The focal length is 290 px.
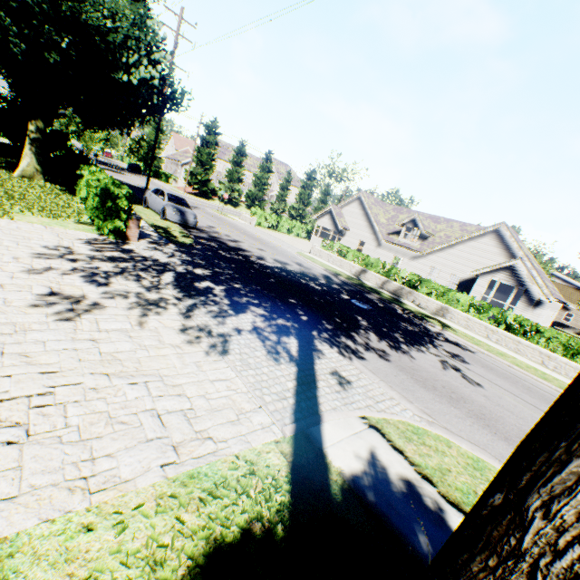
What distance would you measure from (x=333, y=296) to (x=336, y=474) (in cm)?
1008

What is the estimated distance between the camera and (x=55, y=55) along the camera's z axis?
10.8 m

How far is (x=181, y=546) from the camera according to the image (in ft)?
8.19

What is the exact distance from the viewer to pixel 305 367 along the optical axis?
244 inches

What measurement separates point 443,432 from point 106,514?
546 cm

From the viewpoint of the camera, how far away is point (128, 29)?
515 inches

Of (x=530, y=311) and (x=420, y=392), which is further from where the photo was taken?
(x=530, y=311)

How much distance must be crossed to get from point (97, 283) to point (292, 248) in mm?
19226

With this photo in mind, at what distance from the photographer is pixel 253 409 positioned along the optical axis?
4.52m

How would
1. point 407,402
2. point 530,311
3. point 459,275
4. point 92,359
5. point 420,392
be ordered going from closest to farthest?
point 92,359, point 407,402, point 420,392, point 530,311, point 459,275

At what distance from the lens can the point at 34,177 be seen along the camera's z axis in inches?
616

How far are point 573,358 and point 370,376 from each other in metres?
13.5

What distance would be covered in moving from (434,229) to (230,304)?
29092 millimetres

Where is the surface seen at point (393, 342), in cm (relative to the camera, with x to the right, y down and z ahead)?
(359, 180, 1002)

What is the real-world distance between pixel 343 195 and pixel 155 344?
2558 inches

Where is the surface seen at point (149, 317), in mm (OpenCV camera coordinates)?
(-2965, 582, 6102)

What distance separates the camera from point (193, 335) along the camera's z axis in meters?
6.01

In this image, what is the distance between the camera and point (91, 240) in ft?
31.4

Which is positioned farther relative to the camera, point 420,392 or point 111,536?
point 420,392

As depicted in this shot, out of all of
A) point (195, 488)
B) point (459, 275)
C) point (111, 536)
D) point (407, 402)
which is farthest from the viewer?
point (459, 275)

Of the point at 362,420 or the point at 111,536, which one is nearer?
the point at 111,536

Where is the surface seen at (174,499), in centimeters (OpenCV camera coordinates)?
(-116, 210, 290)

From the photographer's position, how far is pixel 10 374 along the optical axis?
11.9 feet
